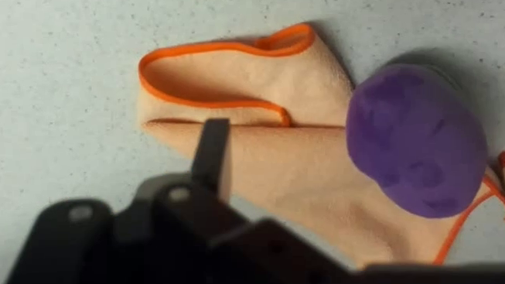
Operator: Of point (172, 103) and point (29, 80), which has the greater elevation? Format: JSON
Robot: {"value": "point (172, 103)"}
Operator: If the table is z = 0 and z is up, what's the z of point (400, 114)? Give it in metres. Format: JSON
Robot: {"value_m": 0.055}
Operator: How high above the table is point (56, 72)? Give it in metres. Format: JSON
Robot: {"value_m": 0.000}
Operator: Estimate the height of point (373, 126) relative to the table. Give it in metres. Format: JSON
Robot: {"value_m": 0.057}
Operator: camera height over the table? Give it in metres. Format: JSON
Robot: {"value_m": 0.266}
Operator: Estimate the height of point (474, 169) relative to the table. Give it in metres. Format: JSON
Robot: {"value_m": 0.061}
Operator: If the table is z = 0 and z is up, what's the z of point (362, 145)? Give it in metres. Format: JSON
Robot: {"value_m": 0.058}
